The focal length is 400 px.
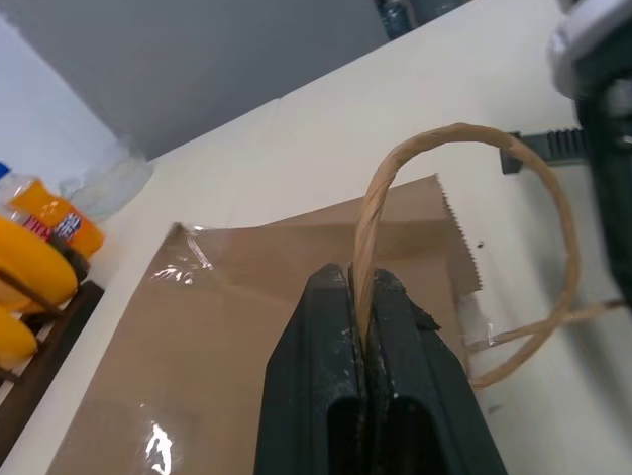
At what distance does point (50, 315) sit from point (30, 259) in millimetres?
81

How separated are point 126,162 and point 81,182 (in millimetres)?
130

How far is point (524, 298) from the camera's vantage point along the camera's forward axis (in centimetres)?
18.6

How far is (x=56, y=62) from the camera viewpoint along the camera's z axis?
71.0cm

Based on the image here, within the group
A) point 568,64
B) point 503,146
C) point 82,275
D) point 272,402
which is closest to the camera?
point 272,402

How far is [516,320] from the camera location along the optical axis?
7.07 inches

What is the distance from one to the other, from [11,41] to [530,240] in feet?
2.757

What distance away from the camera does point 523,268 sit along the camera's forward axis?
0.199 meters

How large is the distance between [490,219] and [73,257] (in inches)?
18.41

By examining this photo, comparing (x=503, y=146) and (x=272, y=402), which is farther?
(x=503, y=146)

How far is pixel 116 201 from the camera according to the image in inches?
24.01

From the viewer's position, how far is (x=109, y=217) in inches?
24.04

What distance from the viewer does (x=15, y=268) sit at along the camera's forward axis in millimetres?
360

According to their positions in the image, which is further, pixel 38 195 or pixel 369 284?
pixel 38 195

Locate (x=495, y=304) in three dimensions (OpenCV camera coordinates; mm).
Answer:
(86, 32, 191)

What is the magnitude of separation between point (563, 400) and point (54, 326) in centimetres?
43.2

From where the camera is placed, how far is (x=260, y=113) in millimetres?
602

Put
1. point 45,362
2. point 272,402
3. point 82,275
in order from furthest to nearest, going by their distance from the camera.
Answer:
1. point 82,275
2. point 45,362
3. point 272,402

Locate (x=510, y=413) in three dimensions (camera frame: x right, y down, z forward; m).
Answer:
(0.076, 0.069, 0.155)

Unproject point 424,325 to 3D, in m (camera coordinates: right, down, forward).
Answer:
(0.019, 0.016, 0.070)

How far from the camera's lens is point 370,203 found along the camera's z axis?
0.254 feet

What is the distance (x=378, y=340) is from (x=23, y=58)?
33.88 inches

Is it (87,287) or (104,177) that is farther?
(104,177)
